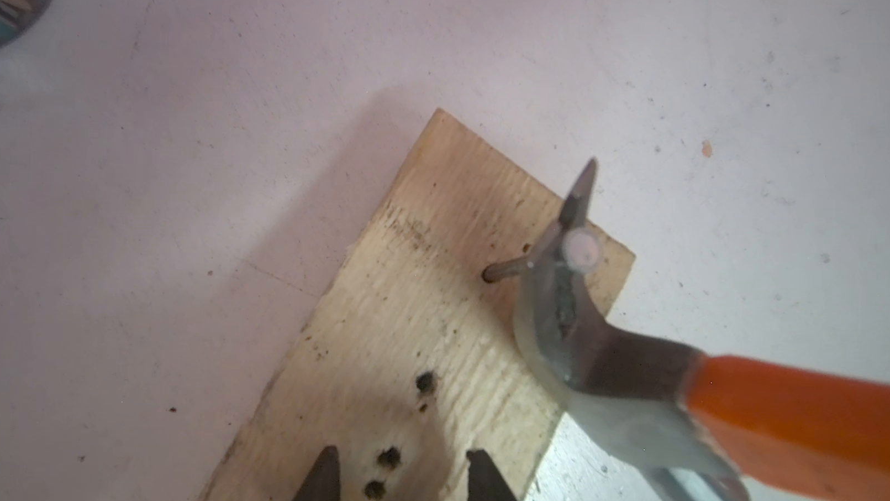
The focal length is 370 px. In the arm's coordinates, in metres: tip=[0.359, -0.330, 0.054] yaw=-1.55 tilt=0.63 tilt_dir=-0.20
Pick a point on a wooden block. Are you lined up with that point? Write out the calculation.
Wooden block: pixel (407, 315)
Spot straight below the gripper: (397, 460)
Error right in the picture ≈ 0.003 m
Error up in the picture ≈ 0.037 m
Picture right, in the arm's axes = (cos(yaw), sin(yaw)) = (cos(-1.55), sin(-1.55)) = (0.021, -1.000)
Picture up, in the arm's axes = (-sin(yaw), cos(yaw)) = (1.000, 0.021)
Move = error right * picture right + error up * picture up = 0.003 * (0.021, -1.000) + 0.037 * (1.000, 0.021) = (0.037, -0.002) m
Goal = tip + move = (0.359, -0.330) + (0.037, -0.002) = (0.396, -0.332) m
Length of the move = sqrt(0.037^2 + (-0.002)^2) = 0.037 m
Lined up (within 0.02 m)? 0.037 >= 0.02, so no
